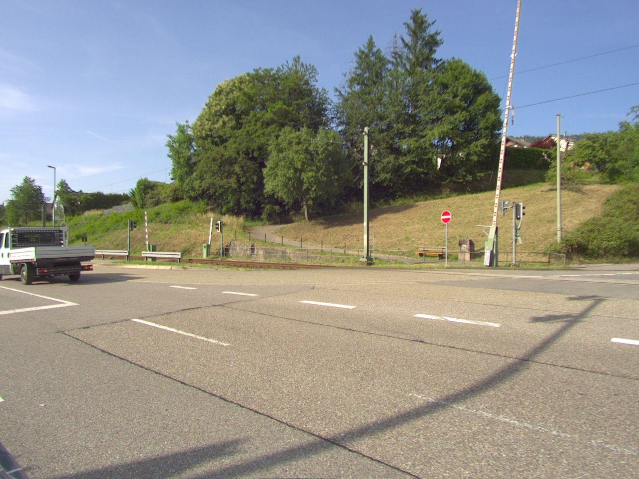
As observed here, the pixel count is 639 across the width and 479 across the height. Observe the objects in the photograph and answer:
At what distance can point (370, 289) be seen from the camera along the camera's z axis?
11918 mm

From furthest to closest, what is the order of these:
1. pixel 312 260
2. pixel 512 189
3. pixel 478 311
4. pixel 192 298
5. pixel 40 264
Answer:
pixel 512 189 → pixel 312 260 → pixel 40 264 → pixel 192 298 → pixel 478 311

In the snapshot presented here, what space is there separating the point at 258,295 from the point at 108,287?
21.4ft

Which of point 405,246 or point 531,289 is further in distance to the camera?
point 405,246

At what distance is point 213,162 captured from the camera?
44708 millimetres

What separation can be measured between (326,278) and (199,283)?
4601mm

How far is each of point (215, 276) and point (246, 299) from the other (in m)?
7.54

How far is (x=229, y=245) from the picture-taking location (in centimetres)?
3389

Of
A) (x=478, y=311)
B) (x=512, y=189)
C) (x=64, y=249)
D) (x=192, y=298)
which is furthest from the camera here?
(x=512, y=189)

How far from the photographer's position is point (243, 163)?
4640 centimetres

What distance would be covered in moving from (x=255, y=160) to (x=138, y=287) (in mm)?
35204

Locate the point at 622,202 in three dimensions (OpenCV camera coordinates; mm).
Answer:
(22099, -2625, 30407)

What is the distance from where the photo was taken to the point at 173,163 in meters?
46.5

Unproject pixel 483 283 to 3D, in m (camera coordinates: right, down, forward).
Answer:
(5.05, 1.32, 12.68)

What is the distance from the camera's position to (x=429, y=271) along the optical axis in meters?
17.6

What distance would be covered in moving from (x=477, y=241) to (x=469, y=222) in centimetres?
397

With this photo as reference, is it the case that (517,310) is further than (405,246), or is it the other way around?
(405,246)

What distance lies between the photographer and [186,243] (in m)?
38.6

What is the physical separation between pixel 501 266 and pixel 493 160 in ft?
110

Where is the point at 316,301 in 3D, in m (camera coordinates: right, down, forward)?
(-0.09, 1.47, 9.74)

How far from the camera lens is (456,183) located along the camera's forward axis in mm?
45323

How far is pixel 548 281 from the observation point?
41.6 feet

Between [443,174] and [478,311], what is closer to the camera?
[478,311]
